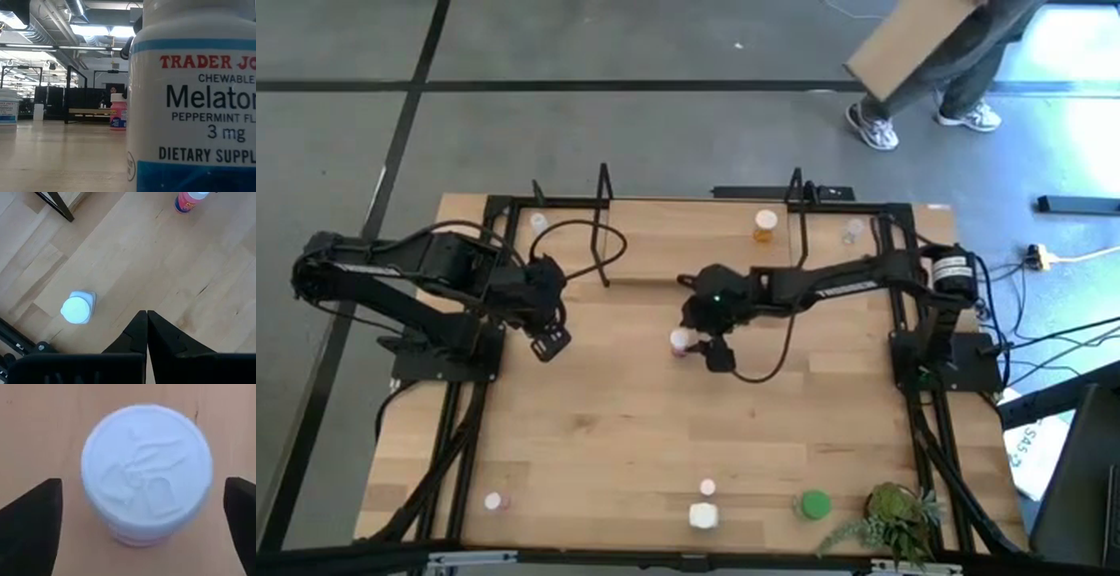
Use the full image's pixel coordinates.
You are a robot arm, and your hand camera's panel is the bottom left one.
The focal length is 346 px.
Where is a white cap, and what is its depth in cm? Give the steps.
Pixel: (146, 472)
Endpoints: (110, 413), (184, 524)
Size in pixels = sqrt((184 - 110)**2 + (524 - 413)**2) = 133 px
True size ~ 3.8 cm
Distance from the camera = focal length * true size / size in pixels = 346 * 3.8 / 133 = 9.9 cm
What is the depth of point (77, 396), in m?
0.19
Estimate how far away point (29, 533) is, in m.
0.07
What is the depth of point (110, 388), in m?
0.19
